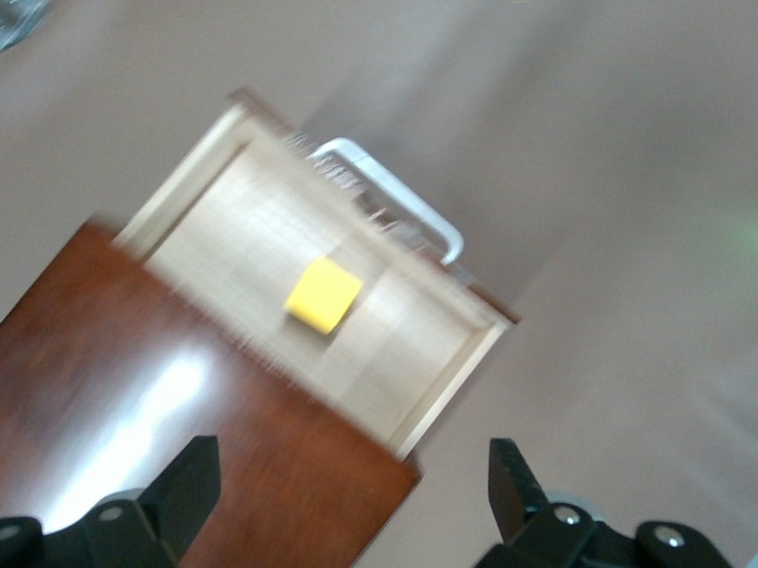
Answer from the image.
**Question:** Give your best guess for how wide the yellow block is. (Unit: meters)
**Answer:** 0.055 metres or so.

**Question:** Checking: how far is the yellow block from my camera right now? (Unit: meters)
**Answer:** I'd estimate 0.452 metres.

